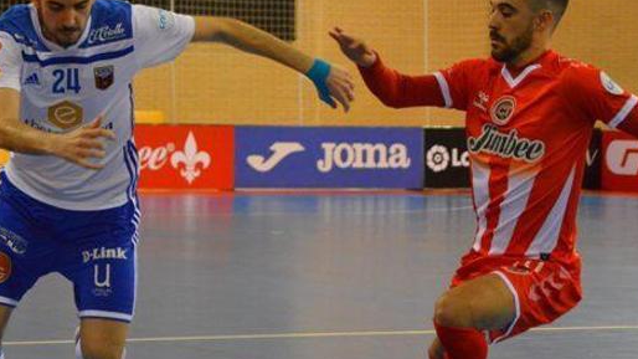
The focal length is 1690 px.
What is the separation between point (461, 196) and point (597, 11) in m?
7.87

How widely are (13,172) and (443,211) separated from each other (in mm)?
15690

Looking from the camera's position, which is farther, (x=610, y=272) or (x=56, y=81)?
(x=610, y=272)

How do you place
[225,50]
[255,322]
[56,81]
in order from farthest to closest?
[225,50] > [255,322] > [56,81]

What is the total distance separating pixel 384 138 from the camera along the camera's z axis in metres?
27.4

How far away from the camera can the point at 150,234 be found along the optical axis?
17.4m

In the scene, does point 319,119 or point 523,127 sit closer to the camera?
point 523,127

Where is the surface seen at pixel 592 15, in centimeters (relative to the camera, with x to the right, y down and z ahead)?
(525, -314, 3249)

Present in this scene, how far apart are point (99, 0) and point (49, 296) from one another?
18.1 feet

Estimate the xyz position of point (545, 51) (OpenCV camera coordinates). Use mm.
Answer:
(942, -531, 7038)

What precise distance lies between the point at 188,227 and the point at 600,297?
691 cm

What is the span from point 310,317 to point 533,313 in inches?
169

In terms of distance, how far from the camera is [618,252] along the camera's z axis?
16032mm

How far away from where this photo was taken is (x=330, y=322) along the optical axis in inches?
420

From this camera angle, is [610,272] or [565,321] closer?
[565,321]

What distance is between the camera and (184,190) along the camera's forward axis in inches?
1016

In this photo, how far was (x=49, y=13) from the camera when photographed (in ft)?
20.6

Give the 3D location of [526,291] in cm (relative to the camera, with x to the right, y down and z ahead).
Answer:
(82, 44, 670)

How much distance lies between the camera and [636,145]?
27461 millimetres

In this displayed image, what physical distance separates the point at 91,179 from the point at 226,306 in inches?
193

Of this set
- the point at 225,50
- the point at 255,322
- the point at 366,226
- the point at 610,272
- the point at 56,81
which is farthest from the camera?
the point at 225,50

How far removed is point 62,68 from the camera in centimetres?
648

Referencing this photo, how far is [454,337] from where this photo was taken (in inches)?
263
